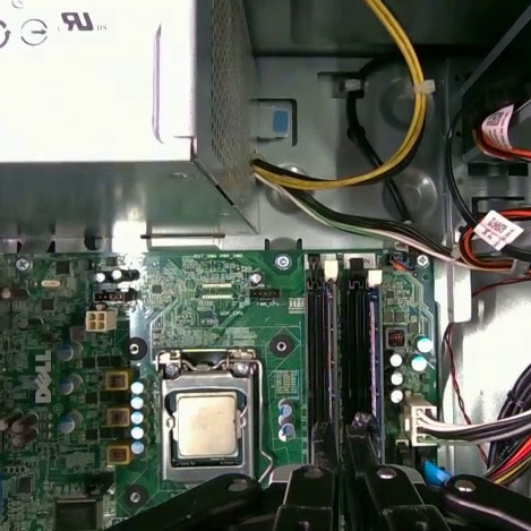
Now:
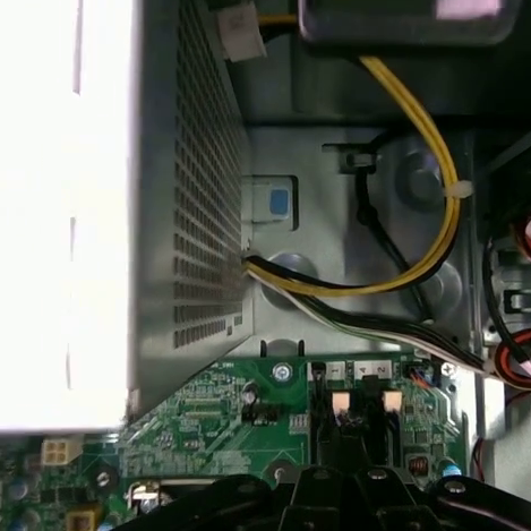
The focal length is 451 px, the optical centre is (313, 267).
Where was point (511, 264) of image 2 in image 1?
[478, 174]
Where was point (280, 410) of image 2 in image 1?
[281, 293]
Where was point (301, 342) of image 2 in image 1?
[299, 240]
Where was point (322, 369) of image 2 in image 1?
[316, 257]
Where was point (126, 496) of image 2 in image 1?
[153, 361]
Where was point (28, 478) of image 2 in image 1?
[73, 345]
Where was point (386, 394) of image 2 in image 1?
[370, 272]
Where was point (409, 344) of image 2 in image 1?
[390, 238]
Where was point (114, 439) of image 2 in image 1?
[144, 316]
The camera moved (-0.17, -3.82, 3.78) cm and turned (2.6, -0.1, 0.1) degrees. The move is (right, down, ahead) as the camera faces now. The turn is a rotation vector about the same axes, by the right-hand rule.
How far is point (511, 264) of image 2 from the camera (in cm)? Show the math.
Match in image 1: (478, 174)
Lens distortion: small
With the camera's turn undone = (478, 174) rotated by (-2.6, 0.1, -0.1) degrees = (477, 195)
Shift in y = 195 − 264 = -69 px
Pixels from centre = 195 − 267 = -72 px
Depth = (focal length × move down − pixels from centre × move ahead) ÷ shift = (451 × (-3.82) − (-72) × 3.78) ÷ (-69) = (-1722.82 − (-272.16)) ÷ (-69) = -1450.66 ÷ (-69) = 21.0 cm
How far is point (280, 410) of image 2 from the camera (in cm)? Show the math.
Match in image 1: (281, 293)
Lens distortion: small
With the camera's turn undone = (281, 293) rotated by (-2.6, 0.1, -0.1) degrees = (282, 314)
Shift in y = 314 − 410 = -96 px
Pixels from centre = 314 − 267 = 47 px
Depth = (focal length × move down − pixels from centre × move ahead) ÷ shift = (451 × (-3.82) − 47 × 3.78) ÷ (-96) = (-1722.82 − 177.66) ÷ (-96) = -1900.48 ÷ (-96) = 19.8 cm
